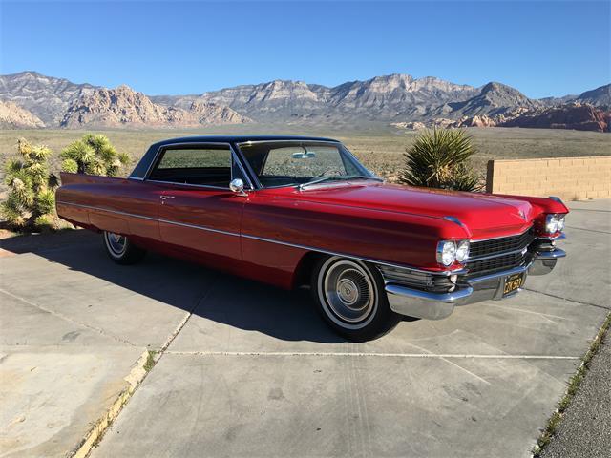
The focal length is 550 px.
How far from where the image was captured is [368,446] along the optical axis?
2.76m

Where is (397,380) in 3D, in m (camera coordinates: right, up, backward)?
(0.58, -0.96, -3.45)

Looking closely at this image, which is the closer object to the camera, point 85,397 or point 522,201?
point 85,397

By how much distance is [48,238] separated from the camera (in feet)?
26.8

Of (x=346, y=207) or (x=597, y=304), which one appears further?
(x=597, y=304)

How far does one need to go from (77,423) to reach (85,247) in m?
4.82

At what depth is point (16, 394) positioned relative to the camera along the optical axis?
316 centimetres

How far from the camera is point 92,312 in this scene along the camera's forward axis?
4629 millimetres

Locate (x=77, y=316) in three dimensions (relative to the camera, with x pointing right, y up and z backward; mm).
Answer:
(-1890, -725, -4531)

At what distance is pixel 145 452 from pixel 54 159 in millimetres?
25036

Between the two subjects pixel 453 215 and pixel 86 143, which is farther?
pixel 86 143

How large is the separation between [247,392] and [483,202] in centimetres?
217

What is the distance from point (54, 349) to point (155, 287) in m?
1.60

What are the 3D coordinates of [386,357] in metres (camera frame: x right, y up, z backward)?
(0.56, -0.89, -3.78)

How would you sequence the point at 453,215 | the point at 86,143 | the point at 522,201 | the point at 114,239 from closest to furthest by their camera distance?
the point at 453,215 → the point at 522,201 → the point at 114,239 → the point at 86,143

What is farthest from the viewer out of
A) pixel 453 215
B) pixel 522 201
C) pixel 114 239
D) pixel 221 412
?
pixel 114 239

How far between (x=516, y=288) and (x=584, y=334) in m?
0.71

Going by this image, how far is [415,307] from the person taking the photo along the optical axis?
3.50m

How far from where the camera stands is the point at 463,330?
14.0 ft

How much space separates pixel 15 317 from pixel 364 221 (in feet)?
9.88

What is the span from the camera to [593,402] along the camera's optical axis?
3184mm

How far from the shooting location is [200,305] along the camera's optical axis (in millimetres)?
4816

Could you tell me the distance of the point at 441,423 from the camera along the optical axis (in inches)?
117
